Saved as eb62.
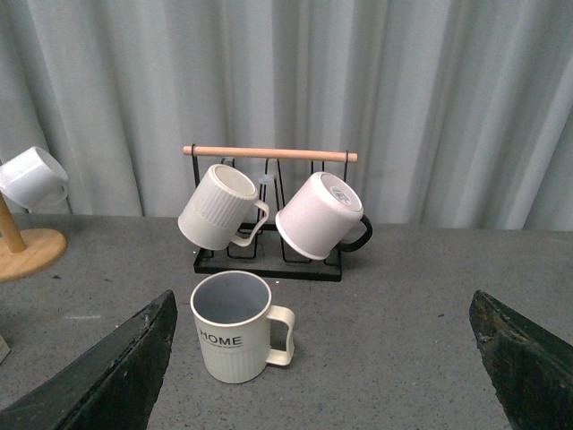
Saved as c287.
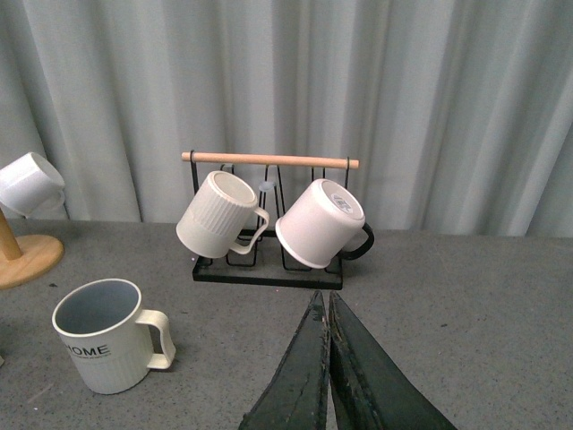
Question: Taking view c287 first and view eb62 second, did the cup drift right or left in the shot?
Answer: right

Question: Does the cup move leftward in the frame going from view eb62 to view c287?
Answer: yes

